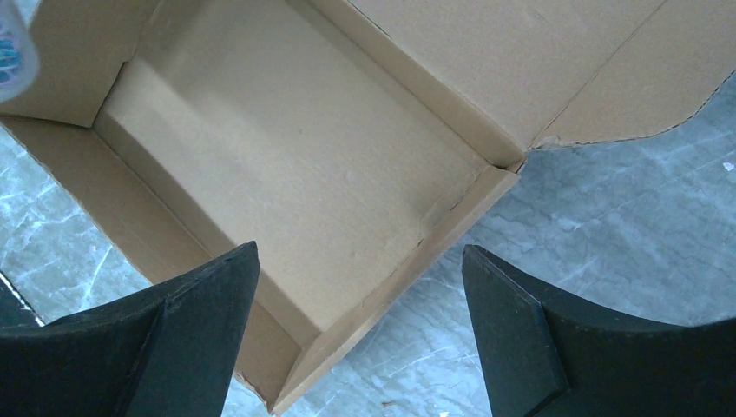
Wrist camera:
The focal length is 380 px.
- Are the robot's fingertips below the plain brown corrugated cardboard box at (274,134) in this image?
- yes
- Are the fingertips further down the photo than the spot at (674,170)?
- yes
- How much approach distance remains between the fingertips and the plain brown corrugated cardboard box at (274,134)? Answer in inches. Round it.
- 5in
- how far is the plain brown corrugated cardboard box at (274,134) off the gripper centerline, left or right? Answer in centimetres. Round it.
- 6cm to the left
